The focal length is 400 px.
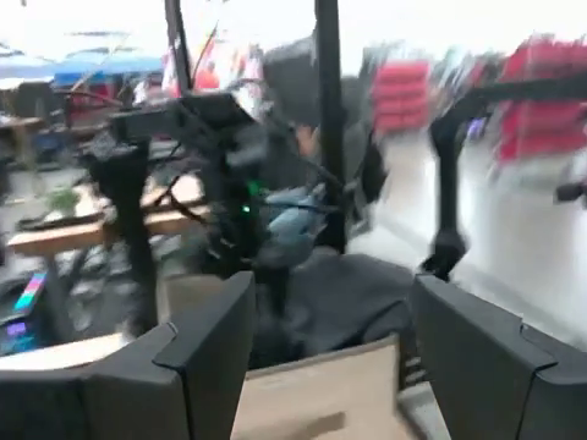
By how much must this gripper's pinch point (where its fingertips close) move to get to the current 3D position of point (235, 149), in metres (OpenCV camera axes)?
(-0.076, -0.097, 0.327)

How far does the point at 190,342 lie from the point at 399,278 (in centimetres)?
48.3

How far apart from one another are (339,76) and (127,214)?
1.356ft

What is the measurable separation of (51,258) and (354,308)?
1613 mm

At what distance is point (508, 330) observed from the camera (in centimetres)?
7.0

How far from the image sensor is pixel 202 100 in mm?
436

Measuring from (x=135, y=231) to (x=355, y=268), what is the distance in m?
0.361

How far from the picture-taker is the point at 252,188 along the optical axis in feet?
1.435

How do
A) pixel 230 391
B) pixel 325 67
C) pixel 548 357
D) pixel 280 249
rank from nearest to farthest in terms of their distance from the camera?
pixel 548 357 → pixel 230 391 → pixel 280 249 → pixel 325 67

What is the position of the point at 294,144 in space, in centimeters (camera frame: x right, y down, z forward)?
(0.1, -8.1, 42.7)

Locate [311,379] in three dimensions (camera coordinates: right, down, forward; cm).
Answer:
(2.0, 17.8, 44.0)

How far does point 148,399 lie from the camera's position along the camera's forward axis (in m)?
0.047

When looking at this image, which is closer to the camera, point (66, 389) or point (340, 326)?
point (66, 389)

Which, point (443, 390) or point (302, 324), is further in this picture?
point (302, 324)

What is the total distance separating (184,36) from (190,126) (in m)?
1.403

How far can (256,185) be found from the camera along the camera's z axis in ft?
1.411

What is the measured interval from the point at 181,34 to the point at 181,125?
138.6cm

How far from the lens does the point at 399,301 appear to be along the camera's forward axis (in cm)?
49.3

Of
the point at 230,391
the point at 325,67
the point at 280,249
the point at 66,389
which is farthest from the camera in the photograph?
the point at 325,67

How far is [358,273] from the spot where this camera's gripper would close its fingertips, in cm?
43.0

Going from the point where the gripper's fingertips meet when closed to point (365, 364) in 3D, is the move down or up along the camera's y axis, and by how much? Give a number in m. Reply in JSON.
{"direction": "down", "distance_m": 0.148}

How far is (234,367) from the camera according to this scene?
0.270ft

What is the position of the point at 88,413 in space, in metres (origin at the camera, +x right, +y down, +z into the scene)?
(-0.019, 0.018, 0.036)

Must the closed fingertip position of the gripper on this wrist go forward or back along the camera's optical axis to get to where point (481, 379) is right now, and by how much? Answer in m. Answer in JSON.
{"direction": "back", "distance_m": 0.039}

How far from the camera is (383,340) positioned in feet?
1.505

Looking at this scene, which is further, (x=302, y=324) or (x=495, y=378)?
(x=302, y=324)

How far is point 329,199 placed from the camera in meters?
0.741
